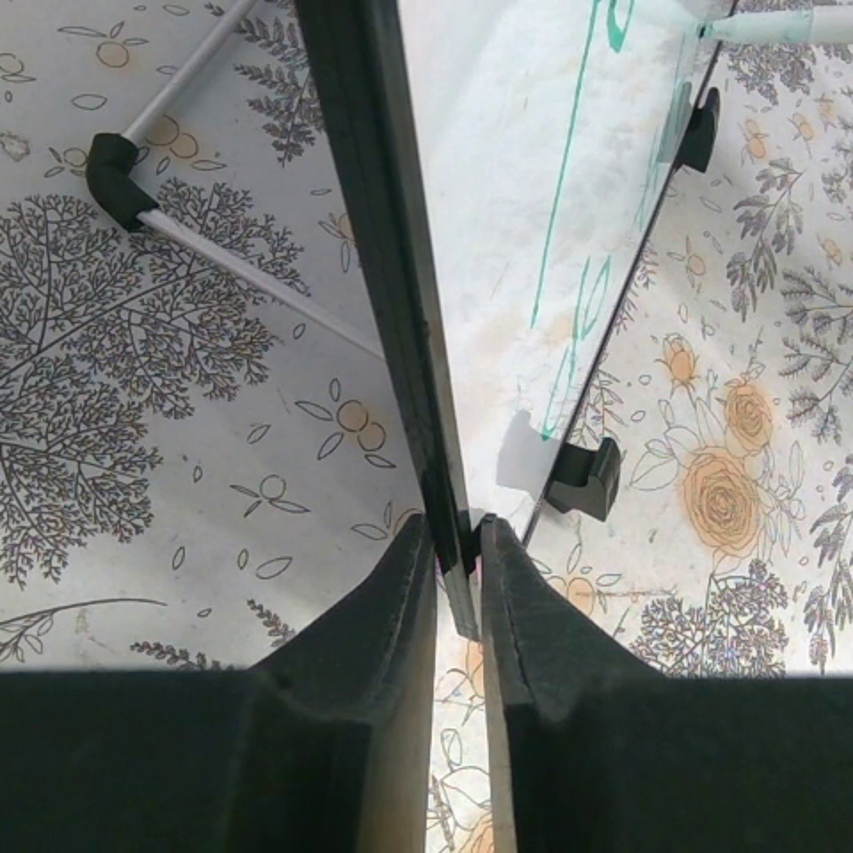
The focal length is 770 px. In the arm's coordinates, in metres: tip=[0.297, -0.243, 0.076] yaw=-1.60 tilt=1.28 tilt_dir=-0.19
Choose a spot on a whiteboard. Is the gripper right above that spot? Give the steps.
Whiteboard: pixel (555, 80)
Going straight down, the gripper lands at: (345, 580)
Gap right in the picture ≈ -0.025 m (measured parallel to the ground, though from here the point appears right of the landing spot)
Gap up in the picture ≈ 0.039 m
Picture right, in the arm's axes = (cos(yaw), sin(yaw)) = (cos(-1.60), sin(-1.60)) = (-0.029, -1.000)
Picture up, in the arm's axes = (-sin(yaw), cos(yaw)) = (1.000, -0.029)
Move = gap right * picture right + gap up * picture up = -0.025 * (-0.029, -1.000) + 0.039 * (1.000, -0.029) = (0.040, 0.024) m
Target = tip + move = (0.297, -0.243) + (0.040, 0.024) = (0.337, -0.219) m
Length of the move = sqrt(0.040^2 + 0.024^2) = 0.047 m
Lined up (within 0.02 m)? 0.047 >= 0.02, so no
